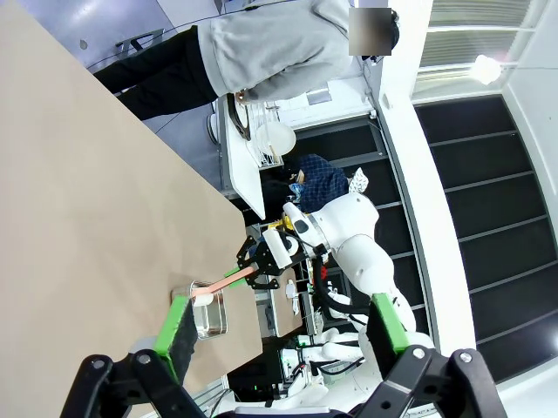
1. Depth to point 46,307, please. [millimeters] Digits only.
308
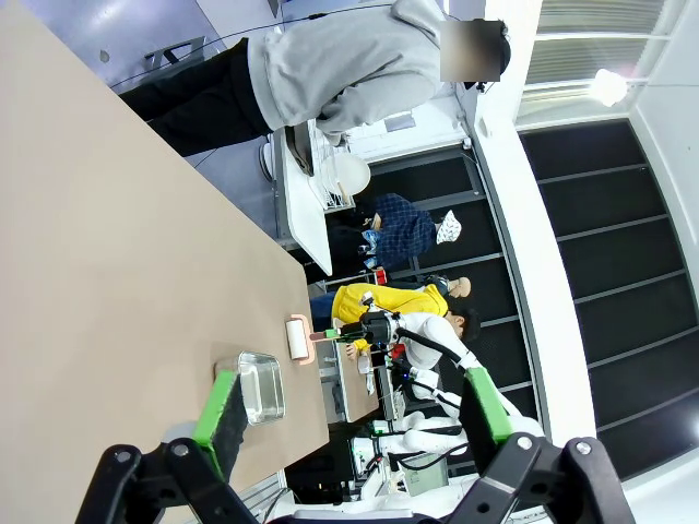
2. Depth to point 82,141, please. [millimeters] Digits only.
402
